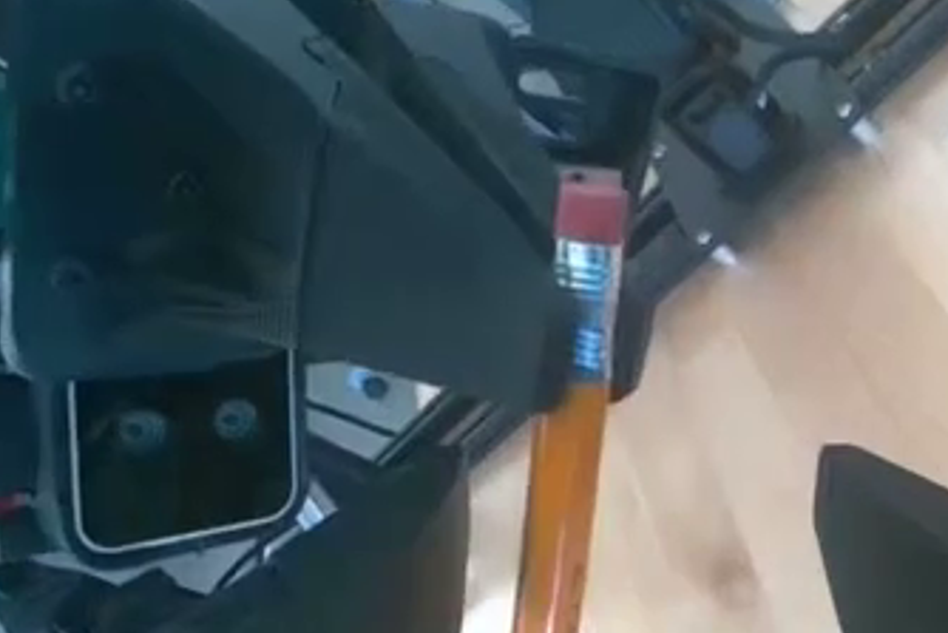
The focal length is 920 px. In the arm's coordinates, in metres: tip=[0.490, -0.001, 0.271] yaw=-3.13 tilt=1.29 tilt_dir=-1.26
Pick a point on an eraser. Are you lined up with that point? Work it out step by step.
Eraser: at (588, 208)
Going straight down, the gripper lands at: (663, 495)
Offset right in the picture ~ 0.017 m (measured parallel to the ground, though from here the point appears left of the landing spot)
Offset up in the picture ~ 0.013 m
Picture right, in the arm's axes = (cos(yaw), sin(yaw)) = (cos(-3.13), sin(-3.13)) = (-1.000, -0.012)
Picture up, in the arm's axes = (-sin(yaw), cos(yaw)) = (0.012, -1.000)
Move = offset right * picture right + offset up * picture up = 0.017 * (-1.000, -0.012) + 0.013 * (0.012, -1.000) = (-0.017, -0.013) m
Goal = tip + move = (0.490, -0.001) + (-0.017, -0.013) = (0.473, -0.014) m
Distance to move = sqrt((-0.017)**2 + (-0.013)**2) = 0.021 m
Lined up (within 0.02 m)? 0.021 >= 0.02, so no
